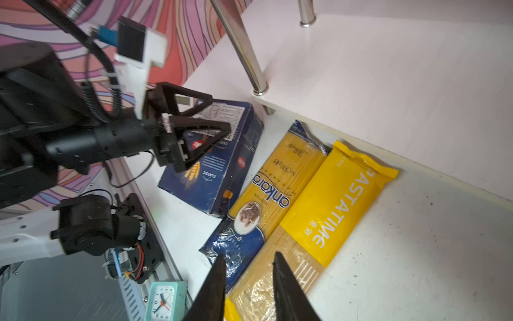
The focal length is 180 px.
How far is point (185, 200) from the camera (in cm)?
31.4
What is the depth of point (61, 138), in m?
0.209
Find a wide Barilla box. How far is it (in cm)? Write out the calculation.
Location: (207, 186)
Edges: (190, 204), (244, 102)
Size in the image = sqrt((244 - 190)^2 + (204 - 102)^2) = 115 px
Physical size ≈ 19.7 cm
Distance = focal length * physical size / size in the image = 180 * 19.7 / 115 = 30.8 cm
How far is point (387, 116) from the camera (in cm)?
24.4
